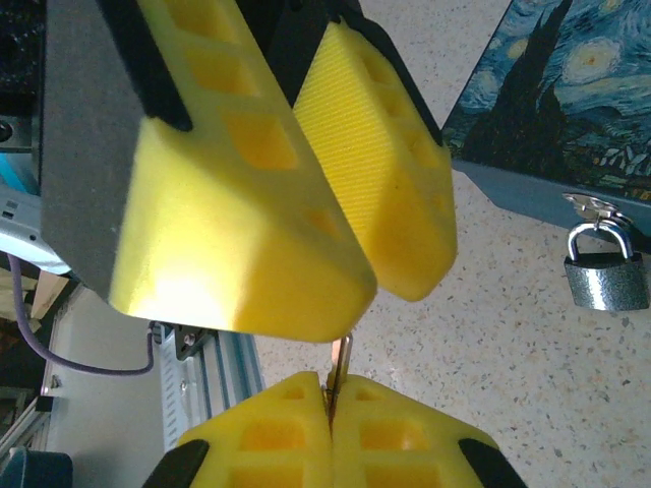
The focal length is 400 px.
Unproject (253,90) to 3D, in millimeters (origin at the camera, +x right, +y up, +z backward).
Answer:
(-12, 25, -63)

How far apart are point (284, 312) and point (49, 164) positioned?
0.164 ft

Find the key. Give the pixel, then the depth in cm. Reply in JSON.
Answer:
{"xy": [343, 358], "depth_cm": 8.7}

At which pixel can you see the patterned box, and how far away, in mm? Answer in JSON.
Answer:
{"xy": [570, 92], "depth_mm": 181}

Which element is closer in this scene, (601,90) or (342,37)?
(342,37)

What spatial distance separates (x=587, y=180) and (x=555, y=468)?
14.3 centimetres

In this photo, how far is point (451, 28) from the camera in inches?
14.04

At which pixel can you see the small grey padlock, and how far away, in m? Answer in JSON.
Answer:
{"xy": [605, 268], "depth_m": 0.188}

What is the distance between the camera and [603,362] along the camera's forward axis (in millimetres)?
199

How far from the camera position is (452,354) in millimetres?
255

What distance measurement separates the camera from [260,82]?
0.207 feet

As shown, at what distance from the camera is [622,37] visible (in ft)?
0.567

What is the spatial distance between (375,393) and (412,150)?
0.181 ft

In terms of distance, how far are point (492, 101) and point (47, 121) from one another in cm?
20.3

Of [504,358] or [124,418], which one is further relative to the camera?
[124,418]

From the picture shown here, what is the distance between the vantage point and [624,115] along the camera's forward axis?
16.2cm

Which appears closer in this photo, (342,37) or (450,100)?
(342,37)

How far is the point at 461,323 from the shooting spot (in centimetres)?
25.8

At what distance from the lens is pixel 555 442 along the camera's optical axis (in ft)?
0.662

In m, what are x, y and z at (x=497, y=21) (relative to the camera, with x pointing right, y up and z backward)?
(0.140, 0.185, -0.323)
